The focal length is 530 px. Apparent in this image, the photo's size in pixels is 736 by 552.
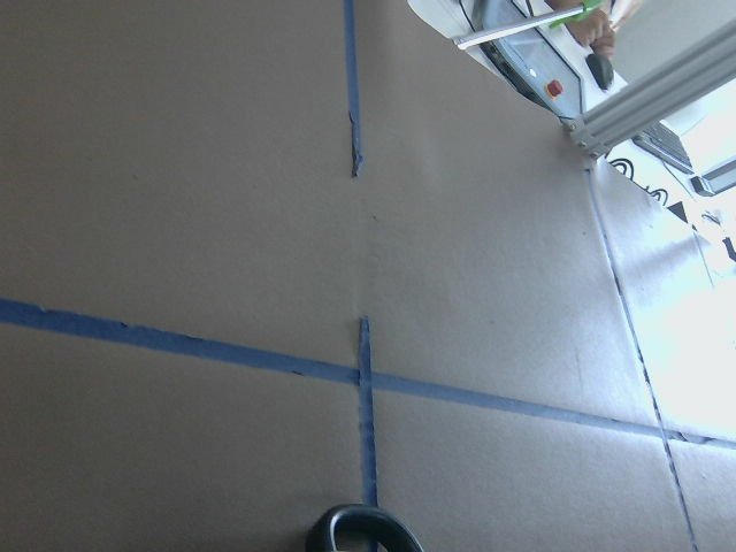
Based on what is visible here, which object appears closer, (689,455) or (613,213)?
(689,455)

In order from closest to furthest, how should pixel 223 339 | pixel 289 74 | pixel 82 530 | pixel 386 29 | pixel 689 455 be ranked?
pixel 82 530 → pixel 223 339 → pixel 289 74 → pixel 386 29 → pixel 689 455

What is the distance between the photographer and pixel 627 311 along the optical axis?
57.6 centimetres

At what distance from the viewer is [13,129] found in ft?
0.80

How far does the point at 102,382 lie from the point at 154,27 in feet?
0.71

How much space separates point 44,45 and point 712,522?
65.7cm

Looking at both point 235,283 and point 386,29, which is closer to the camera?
point 235,283

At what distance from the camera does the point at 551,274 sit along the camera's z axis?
1.656ft

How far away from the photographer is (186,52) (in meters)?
0.33

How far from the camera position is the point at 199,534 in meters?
0.23

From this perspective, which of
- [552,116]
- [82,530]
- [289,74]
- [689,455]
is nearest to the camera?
[82,530]

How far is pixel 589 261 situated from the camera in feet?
1.85

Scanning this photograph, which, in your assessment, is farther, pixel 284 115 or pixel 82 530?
pixel 284 115

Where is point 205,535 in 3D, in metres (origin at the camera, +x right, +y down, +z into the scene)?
(-0.069, 0.110, 0.227)

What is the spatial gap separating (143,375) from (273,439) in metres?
0.07

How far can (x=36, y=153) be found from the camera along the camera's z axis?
24.7 centimetres

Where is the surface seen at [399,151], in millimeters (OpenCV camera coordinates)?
(25, -102, 428)

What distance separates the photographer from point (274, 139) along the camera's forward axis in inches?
13.57

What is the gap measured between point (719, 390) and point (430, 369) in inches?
19.65

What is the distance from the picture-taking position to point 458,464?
13.16 inches

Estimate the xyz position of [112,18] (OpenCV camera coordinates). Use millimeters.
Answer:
(-146, -148, 303)

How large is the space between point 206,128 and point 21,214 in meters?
0.12

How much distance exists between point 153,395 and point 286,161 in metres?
0.17
